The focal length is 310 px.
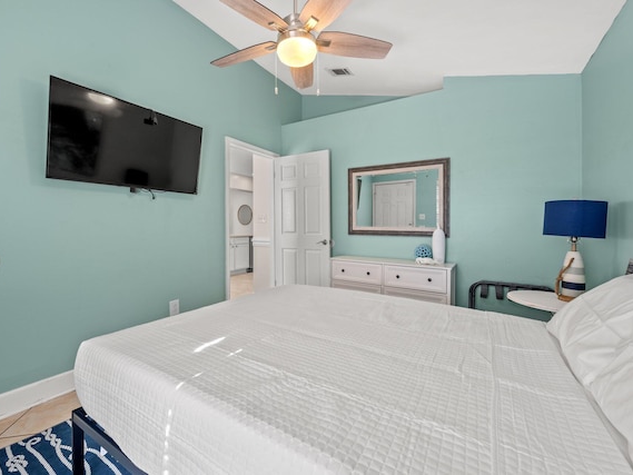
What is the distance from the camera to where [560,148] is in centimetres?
283

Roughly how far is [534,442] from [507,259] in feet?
8.87

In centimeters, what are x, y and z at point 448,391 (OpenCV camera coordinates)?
(40, 47, 95)

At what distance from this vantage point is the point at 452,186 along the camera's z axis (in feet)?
10.7

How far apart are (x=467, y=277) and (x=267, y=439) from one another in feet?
9.83

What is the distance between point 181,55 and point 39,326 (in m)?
2.50

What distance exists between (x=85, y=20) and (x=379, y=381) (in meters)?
2.97

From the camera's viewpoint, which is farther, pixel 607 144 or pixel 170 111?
pixel 170 111

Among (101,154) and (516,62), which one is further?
(516,62)

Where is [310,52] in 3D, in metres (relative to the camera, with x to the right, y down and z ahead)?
(-0.04, -1.13, 1.87)

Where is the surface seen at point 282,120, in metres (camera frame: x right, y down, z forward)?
(-0.48, -1.62, 4.25)

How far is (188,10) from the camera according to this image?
9.36 ft

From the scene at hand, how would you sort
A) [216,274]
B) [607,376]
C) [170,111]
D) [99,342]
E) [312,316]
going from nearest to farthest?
[607,376]
[99,342]
[312,316]
[170,111]
[216,274]

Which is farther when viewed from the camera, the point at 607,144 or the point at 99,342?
the point at 607,144

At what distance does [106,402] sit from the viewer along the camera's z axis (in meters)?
1.12

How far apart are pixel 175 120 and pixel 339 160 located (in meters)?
1.98

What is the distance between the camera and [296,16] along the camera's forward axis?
1.80m

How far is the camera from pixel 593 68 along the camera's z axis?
97.1 inches

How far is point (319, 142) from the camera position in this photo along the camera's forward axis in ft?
13.3

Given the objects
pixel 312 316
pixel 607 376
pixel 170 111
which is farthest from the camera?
pixel 170 111

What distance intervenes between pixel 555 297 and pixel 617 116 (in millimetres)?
1293

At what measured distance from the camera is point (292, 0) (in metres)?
2.45

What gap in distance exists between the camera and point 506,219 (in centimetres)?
304
